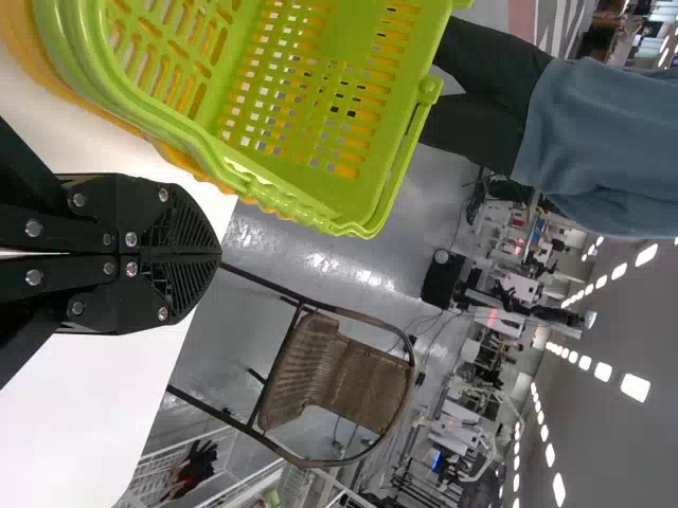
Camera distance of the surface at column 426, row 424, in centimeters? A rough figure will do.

714 cm.

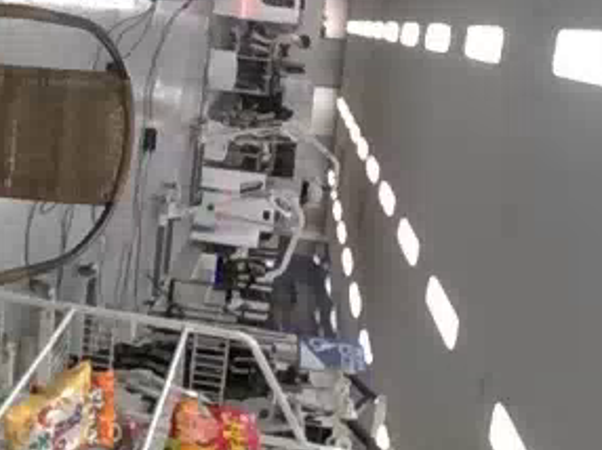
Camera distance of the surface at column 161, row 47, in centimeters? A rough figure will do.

646 cm.

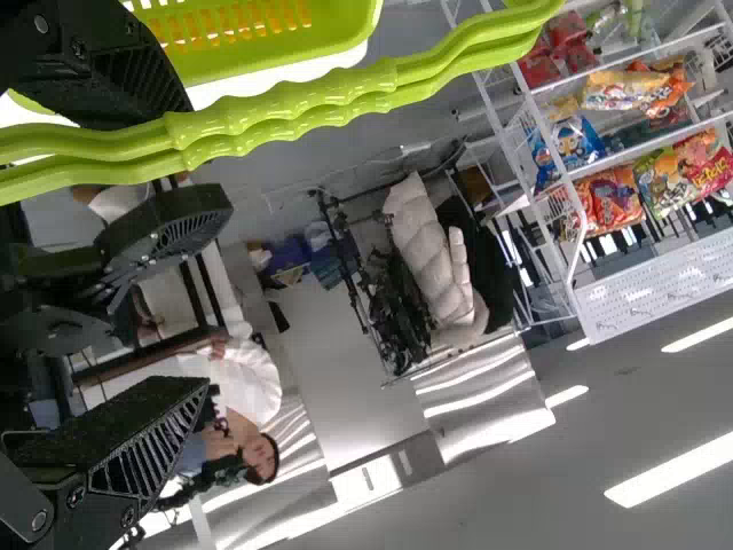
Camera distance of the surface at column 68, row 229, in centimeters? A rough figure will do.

257 cm.

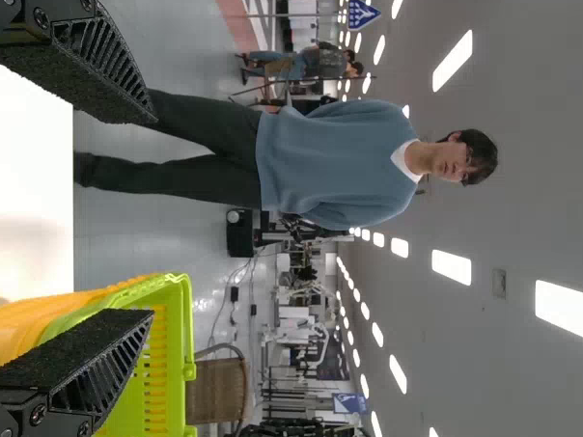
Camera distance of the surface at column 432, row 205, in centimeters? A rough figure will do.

525 cm.

